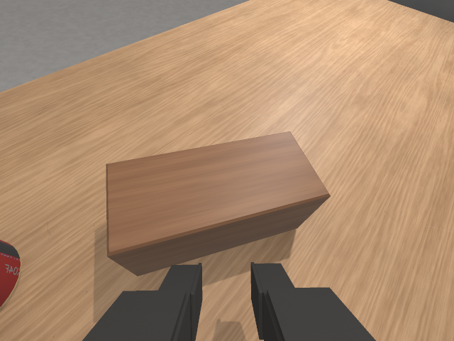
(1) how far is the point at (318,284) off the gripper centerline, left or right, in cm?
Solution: 6.4cm right
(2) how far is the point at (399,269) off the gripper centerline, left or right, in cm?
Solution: 12.7cm right
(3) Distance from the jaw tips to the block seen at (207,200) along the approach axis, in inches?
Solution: approx. 0.4in
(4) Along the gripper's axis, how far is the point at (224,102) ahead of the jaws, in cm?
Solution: approx. 14.5cm
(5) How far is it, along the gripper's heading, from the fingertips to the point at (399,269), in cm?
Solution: approx. 5.3cm
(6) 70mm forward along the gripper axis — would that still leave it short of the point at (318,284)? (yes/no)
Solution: no
